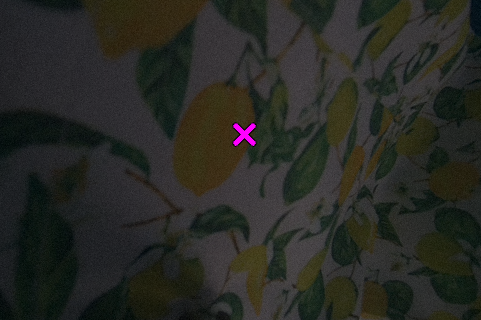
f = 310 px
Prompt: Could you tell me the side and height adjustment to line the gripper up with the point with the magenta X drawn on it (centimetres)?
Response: right: 1.2, then up: 5.2

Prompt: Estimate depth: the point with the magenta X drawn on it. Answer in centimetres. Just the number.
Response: 8.0

